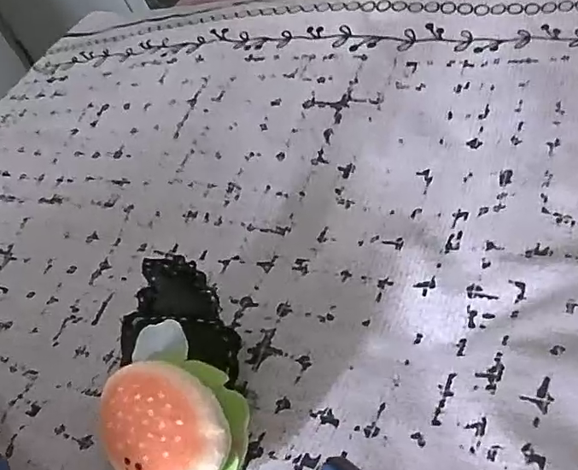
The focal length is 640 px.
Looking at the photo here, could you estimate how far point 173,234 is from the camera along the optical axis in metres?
0.33

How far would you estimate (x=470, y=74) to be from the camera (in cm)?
33.6

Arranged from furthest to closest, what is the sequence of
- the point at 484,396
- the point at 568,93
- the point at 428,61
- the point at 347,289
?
the point at 428,61, the point at 568,93, the point at 347,289, the point at 484,396

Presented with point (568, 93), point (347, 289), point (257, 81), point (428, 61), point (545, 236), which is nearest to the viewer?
point (545, 236)

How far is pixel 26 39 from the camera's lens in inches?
58.11

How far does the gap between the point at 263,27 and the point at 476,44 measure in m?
0.15

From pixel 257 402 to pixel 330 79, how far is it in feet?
0.66

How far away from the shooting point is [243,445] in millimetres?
217

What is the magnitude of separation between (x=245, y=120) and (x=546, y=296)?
204mm

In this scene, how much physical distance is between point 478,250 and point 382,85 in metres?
0.13

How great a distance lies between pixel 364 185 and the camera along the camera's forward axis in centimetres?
31.1

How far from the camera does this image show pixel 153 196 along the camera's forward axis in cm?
35.5

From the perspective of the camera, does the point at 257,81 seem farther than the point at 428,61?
Yes

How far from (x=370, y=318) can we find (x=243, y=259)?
3.03 inches

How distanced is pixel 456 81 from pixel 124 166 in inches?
8.09

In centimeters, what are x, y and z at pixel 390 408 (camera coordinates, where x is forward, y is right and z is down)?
(22.5, 3.8, 6.2)

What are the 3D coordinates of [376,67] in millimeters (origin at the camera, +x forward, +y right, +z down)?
(363, 53, -97)

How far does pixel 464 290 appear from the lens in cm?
24.7

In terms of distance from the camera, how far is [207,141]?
368 mm

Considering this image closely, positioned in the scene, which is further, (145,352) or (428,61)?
(428,61)

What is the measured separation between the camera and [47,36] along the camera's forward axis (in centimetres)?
143.6

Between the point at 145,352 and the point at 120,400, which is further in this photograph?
the point at 145,352

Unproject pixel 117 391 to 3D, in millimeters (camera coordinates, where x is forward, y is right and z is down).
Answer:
(226, -63, 58)
